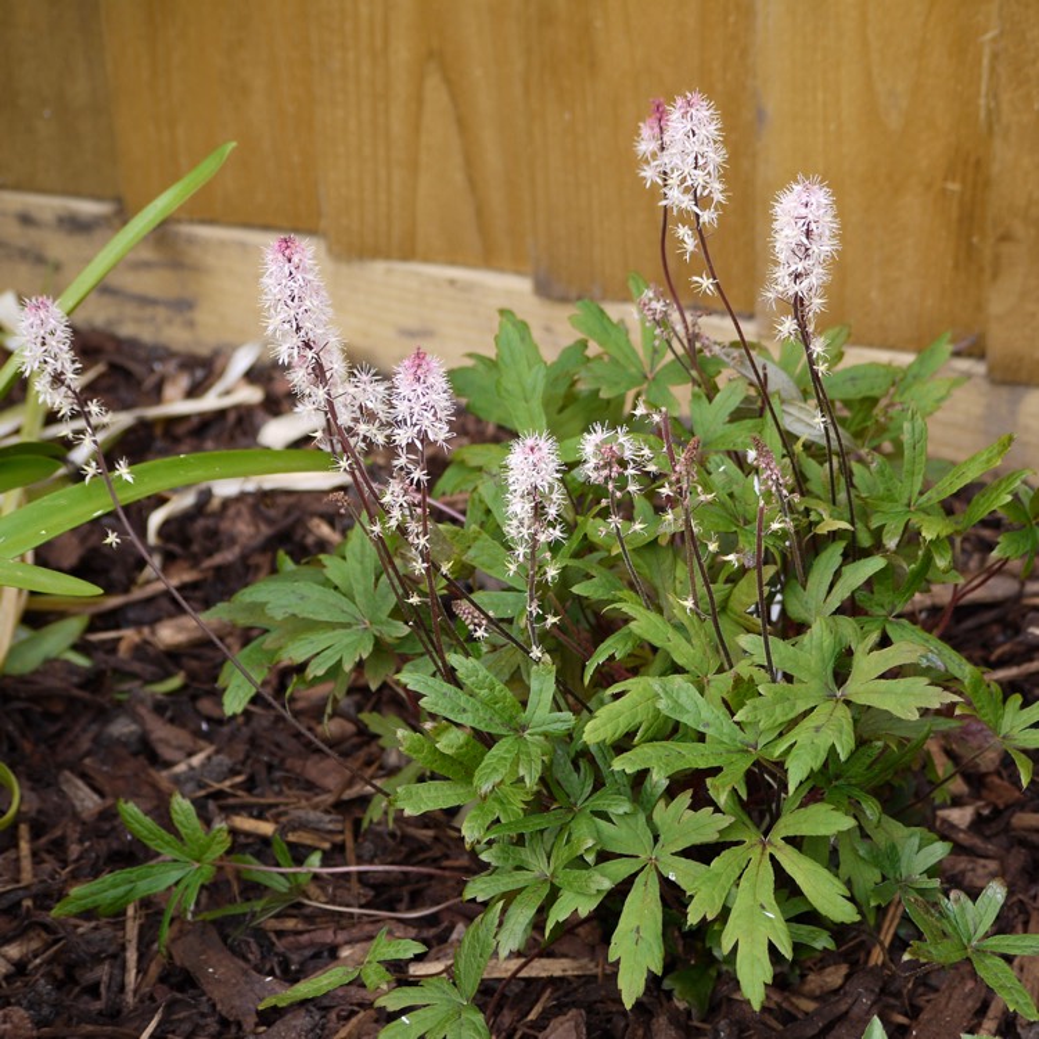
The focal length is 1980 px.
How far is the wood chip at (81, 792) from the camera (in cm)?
99.6
